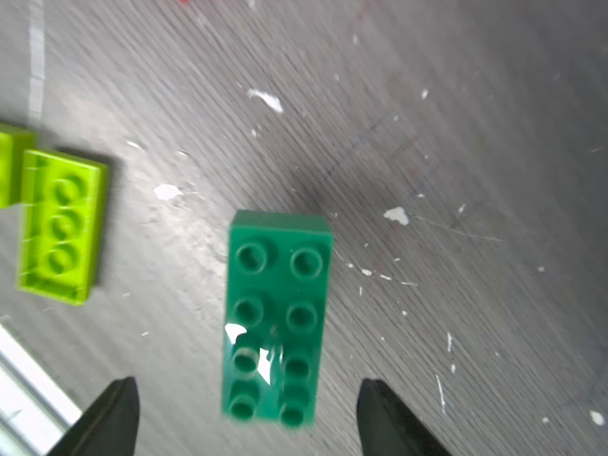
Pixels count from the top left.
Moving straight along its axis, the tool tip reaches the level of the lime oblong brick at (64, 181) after 0.079 meters.
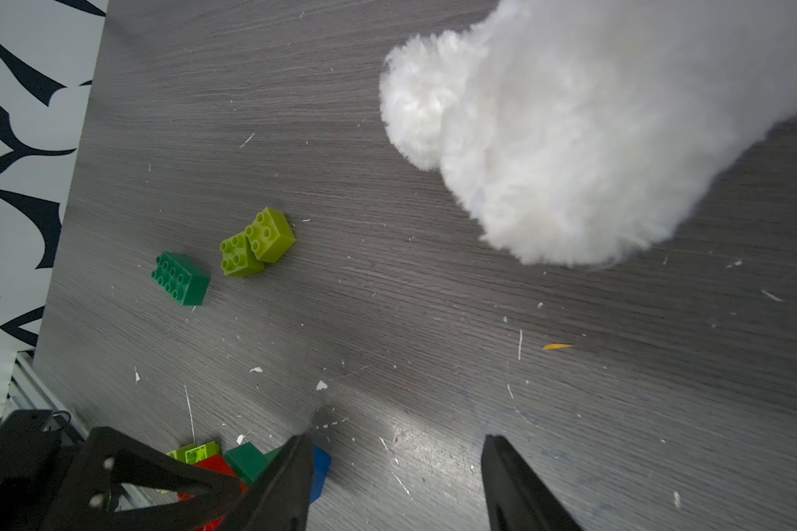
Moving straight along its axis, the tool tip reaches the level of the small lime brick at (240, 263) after 0.184 meters.
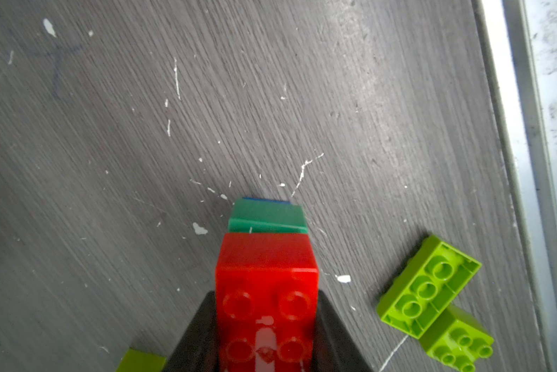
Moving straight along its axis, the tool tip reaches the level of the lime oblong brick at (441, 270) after 0.050 meters.
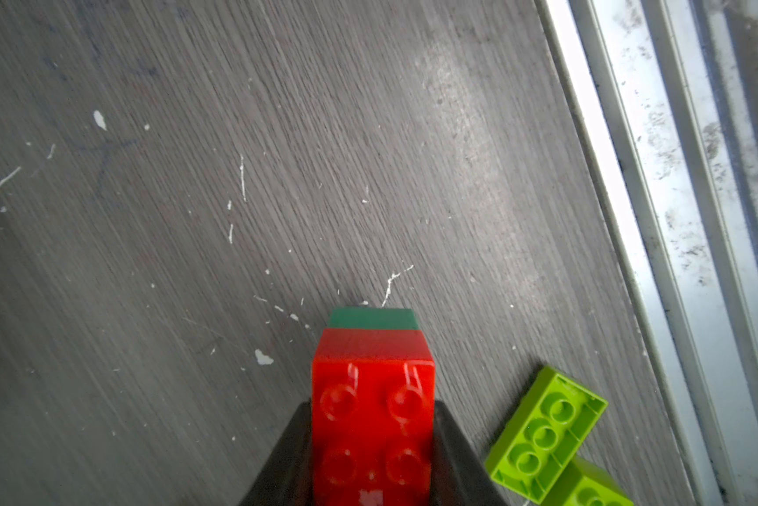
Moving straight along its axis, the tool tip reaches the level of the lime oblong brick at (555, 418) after 0.039 meters.
